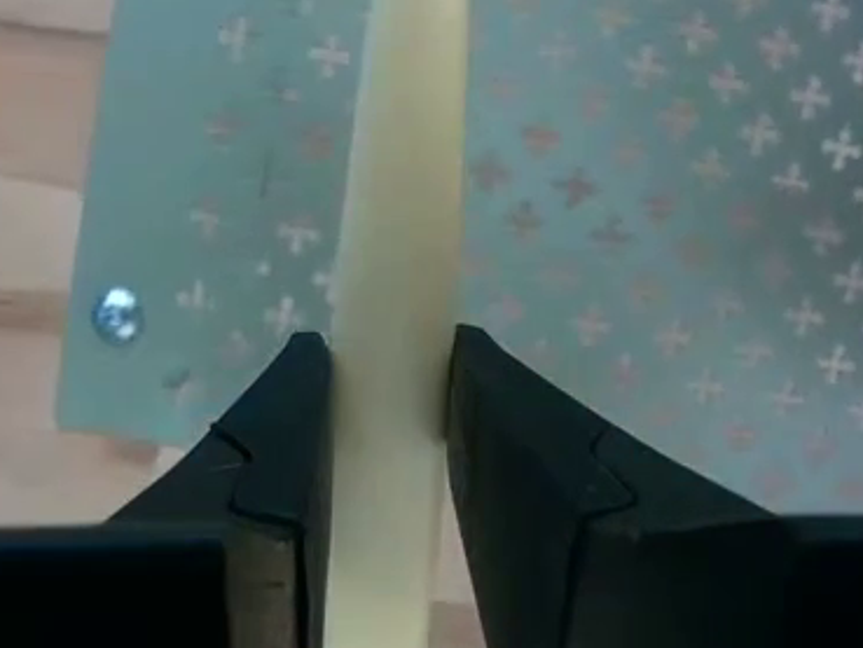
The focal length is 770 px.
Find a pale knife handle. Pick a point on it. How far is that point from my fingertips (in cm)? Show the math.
Where the fingertips would meet: pixel (405, 371), depth ≈ 10.9 cm
Pale knife handle: pixel (401, 228), depth ≈ 10.4 cm
Forward = object depth − fingertip depth = 10.4 − 10.9 = -0.5 cm
Right of the fingertips ≈ -0.1 cm
Down from the fingertips ≈ -2.0 cm
Total distance = √(forward² + right² + down²) = √((-0.5)² + (-0.1)² + (-2.0)²) = 2.1 cm
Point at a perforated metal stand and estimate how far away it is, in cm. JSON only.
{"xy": [709, 178], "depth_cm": 13.8}
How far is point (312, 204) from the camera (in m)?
0.138
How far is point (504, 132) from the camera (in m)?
0.137
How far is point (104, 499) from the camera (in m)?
0.281
